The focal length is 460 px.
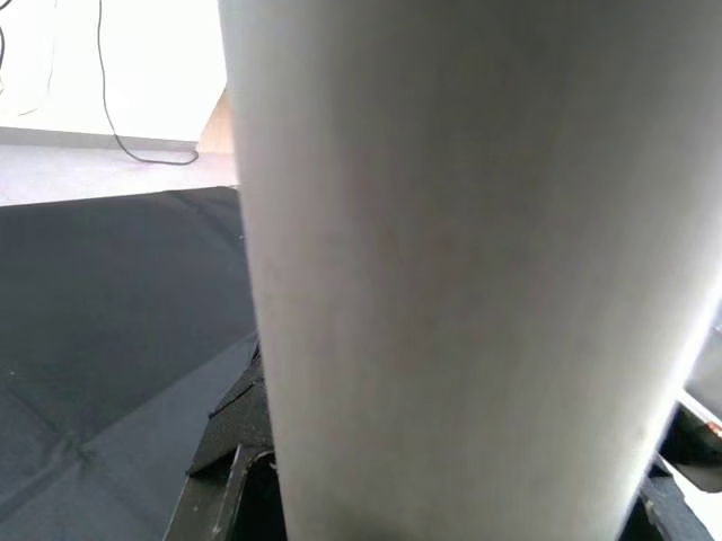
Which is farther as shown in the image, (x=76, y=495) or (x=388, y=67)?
(x=76, y=495)

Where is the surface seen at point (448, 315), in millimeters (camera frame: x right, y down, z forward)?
(9, 5, 50)

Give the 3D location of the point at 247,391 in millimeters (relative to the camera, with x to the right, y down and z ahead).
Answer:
(-19, 21, 77)

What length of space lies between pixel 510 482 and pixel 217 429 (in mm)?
44

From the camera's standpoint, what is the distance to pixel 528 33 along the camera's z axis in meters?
0.043

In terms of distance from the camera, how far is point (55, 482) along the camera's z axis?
17.2 cm

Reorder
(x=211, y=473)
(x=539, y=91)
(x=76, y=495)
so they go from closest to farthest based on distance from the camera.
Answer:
(x=539, y=91)
(x=211, y=473)
(x=76, y=495)

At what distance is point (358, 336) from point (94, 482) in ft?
0.602

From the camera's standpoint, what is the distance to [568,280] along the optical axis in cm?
4.8

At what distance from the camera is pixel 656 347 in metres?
0.051

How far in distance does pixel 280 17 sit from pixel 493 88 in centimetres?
2.3

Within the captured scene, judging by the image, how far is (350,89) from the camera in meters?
0.046

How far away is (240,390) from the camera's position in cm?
8.0

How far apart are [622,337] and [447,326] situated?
0.062 feet

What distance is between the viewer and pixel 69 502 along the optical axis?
6.69 inches

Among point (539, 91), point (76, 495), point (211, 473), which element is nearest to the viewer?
point (539, 91)

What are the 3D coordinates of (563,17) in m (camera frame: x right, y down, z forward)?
(0.019, -0.023, 0.042)

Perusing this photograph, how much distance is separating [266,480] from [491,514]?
31mm

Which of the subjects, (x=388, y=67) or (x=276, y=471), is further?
(x=276, y=471)

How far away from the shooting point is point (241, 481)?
0.208 feet

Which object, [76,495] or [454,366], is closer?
[454,366]

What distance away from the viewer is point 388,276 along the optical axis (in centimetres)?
5.0
